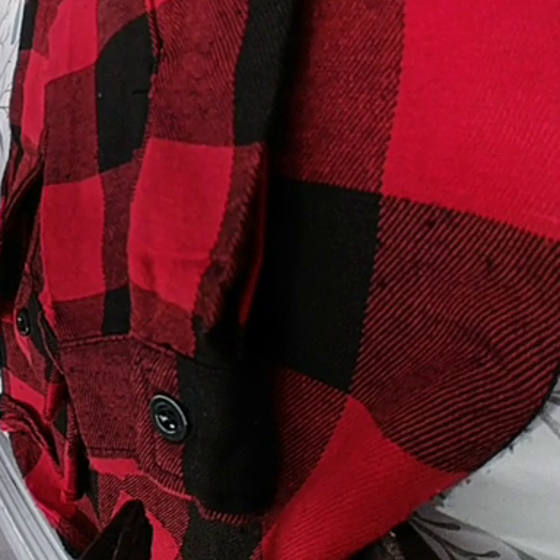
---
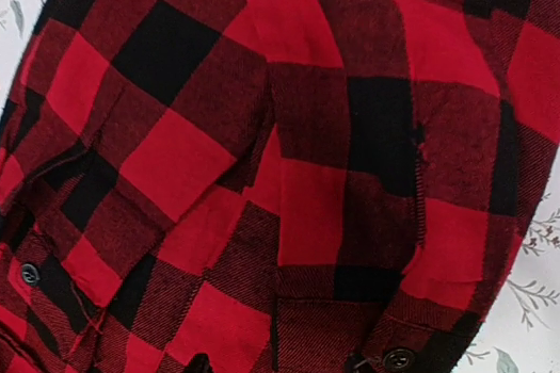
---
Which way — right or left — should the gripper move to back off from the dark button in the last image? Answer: left
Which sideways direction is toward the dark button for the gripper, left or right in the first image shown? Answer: left
